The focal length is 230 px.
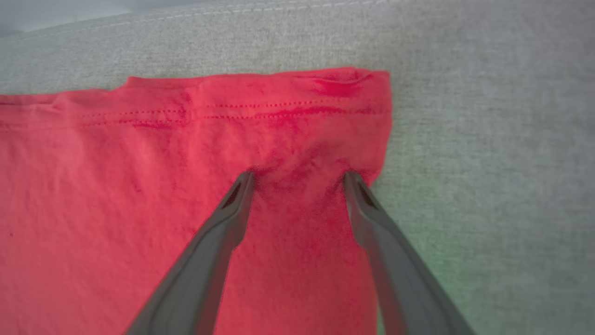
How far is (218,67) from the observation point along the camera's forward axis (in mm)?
140

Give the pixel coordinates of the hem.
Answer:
(232,92)

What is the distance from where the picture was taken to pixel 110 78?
0.152 meters

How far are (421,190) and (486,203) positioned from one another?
2.8 centimetres

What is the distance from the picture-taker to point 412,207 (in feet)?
0.349

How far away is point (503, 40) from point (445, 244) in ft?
0.331

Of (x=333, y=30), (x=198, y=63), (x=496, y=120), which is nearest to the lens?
(x=496, y=120)

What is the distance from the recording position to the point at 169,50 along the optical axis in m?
0.145

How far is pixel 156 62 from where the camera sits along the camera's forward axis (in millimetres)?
147

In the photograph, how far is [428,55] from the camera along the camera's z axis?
10.9 cm

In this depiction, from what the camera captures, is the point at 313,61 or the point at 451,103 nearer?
the point at 451,103

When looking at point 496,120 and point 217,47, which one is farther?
point 217,47

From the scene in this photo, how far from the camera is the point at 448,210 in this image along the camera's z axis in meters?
0.103

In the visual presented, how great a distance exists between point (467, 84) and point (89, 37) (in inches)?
9.72

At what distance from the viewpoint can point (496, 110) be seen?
101mm

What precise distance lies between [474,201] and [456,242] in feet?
0.068

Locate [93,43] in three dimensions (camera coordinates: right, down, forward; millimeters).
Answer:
(-147, -89, 159)

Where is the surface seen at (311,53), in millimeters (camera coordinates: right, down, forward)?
(10, -63, 128)
